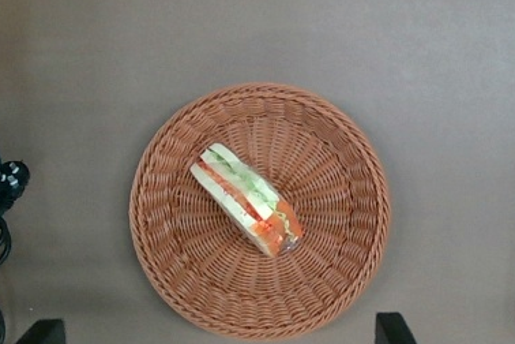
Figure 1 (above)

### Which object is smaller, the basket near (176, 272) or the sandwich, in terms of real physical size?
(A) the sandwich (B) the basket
(A)

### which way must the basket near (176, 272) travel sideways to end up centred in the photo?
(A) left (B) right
(B)

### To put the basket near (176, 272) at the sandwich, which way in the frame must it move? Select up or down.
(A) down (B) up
(B)

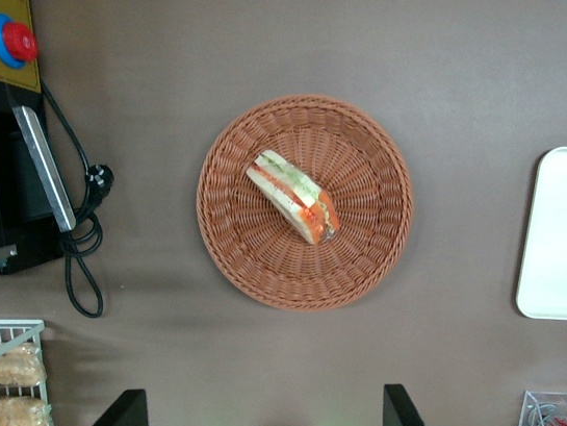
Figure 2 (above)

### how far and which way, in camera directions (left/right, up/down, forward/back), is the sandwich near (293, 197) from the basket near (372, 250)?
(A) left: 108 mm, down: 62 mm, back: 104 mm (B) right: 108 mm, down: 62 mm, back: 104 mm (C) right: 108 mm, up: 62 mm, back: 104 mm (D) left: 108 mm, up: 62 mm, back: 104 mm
(D)

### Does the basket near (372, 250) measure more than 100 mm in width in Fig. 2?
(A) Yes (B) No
(A)

